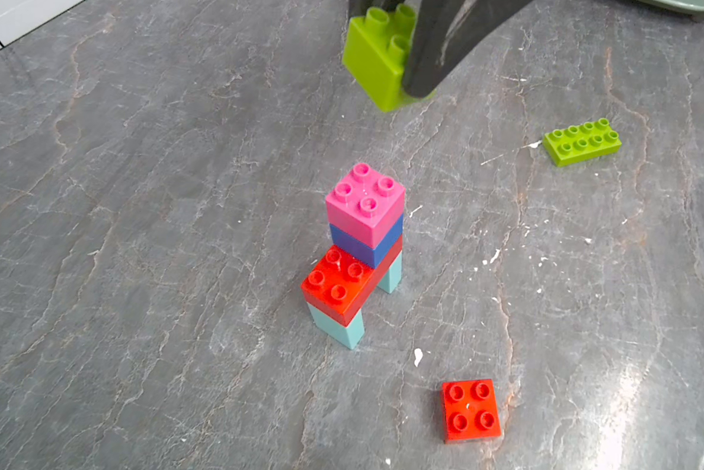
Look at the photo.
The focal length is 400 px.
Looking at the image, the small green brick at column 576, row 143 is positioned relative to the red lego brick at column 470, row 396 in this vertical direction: up.
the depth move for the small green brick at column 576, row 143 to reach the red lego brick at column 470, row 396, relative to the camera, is closer
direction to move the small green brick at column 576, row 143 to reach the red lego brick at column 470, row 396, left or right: left
